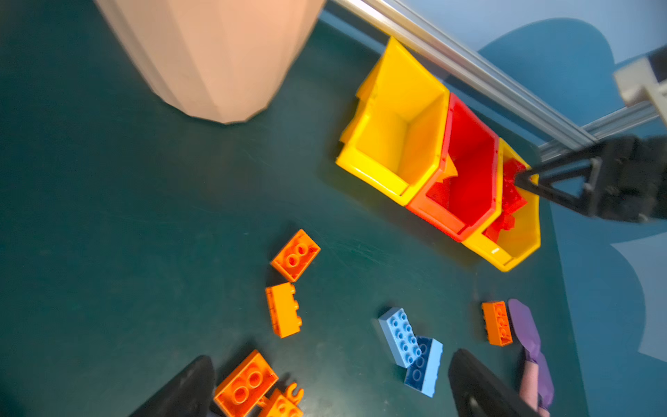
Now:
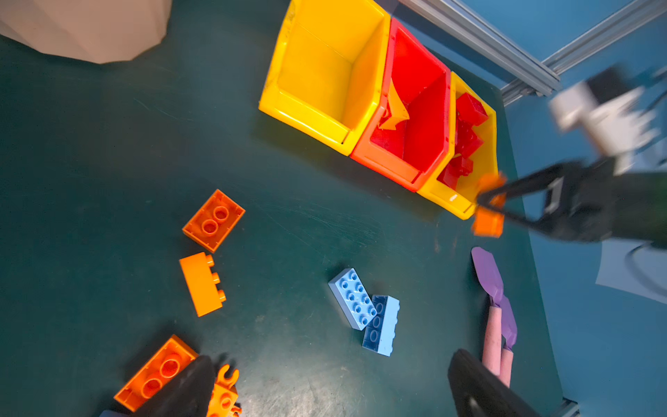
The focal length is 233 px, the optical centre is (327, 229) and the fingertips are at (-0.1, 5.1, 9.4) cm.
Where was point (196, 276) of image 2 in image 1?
[283, 302]
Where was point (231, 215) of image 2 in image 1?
[309, 252]
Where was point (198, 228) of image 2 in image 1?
[284, 261]
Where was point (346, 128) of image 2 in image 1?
[405, 183]
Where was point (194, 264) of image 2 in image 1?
[282, 291]
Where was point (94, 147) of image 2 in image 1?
[213, 187]
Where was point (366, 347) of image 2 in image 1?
[408, 385]
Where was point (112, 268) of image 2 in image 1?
[216, 286]
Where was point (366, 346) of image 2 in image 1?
[408, 384]
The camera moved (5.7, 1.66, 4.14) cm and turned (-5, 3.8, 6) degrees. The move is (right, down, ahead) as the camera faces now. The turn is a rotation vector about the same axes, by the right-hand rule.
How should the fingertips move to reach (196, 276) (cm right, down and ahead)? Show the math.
Same point in image 1: (283, 302)
Lens distortion: small
With the camera's turn undone = (283, 302) rotated by (5, -3.8, -6) degrees = (275, 286)
Parallax in x = 275 - 196 = 79 px
Pixels from centre = 275 - 327 = -52 px
Depth = (focal length * move right - pixels from centre * move ahead) / parallax = (233 * 5.7 - (-52) * 4.14) / 79 = (1328.1 - (-215.28)) / 79 = 1543.38 / 79 = 19.5 cm
Right of the camera ≈ -10.9 cm
Down from the camera ≈ 3.6 cm
From the fingertips = (right, down, depth) - fingertips = (-10.9, 3.6, 19.5) - (-0.1, 5.1, 9.4) = (-10.8, -1.5, 10.1) cm
Between the fingers? no
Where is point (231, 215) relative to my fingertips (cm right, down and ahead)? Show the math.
Same point in image 1: (309, 252)
Lens distortion: small
With the camera's turn undone = (309, 252) rotated by (5, -3.8, -6) degrees = (295, 234)
Parallax in x = 295 - 231 = 64 px
Pixels from centre = 295 - 327 = -32 px
Depth = (focal length * move right - pixels from centre * move ahead) / parallax = (233 * 5.7 - (-32) * 4.14) / 64 = (1328.1 - (-132.48)) / 64 = 1460.58 / 64 = 22.8 cm
Right of the camera = (x - centre x) * depth / focal length = (231 - 327) * 22.8 / 233 = -9.4 cm
Down from the camera = (y - centre y) * depth / focal length = (215 - 229) * 22.8 / 233 = -1.4 cm
From the fingertips = (right, down, depth) - fingertips = (-9.4, -1.4, 22.8) - (-0.1, 5.1, 9.4) = (-9.3, -6.5, 13.4) cm
Between the fingers? no
